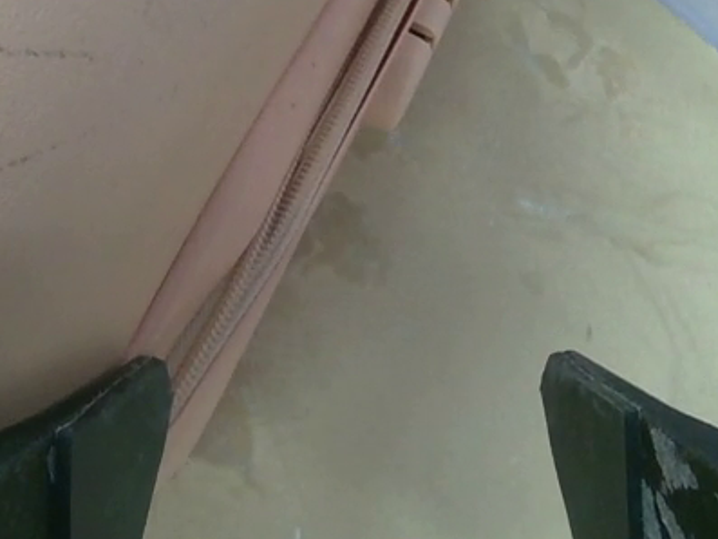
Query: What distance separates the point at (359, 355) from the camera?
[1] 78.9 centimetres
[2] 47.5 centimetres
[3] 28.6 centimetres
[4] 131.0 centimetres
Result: [3] 28.6 centimetres
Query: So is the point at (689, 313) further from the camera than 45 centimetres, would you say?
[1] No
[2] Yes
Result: [1] No
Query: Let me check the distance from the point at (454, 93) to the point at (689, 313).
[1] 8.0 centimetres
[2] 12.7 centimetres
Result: [2] 12.7 centimetres
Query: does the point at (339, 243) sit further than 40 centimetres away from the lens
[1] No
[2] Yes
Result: [1] No
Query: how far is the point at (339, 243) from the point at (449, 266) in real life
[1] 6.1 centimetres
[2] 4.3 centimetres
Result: [2] 4.3 centimetres
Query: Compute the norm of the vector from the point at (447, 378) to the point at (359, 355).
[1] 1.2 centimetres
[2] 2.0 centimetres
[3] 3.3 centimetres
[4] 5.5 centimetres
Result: [3] 3.3 centimetres
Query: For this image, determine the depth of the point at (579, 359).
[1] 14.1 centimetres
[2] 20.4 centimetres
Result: [1] 14.1 centimetres
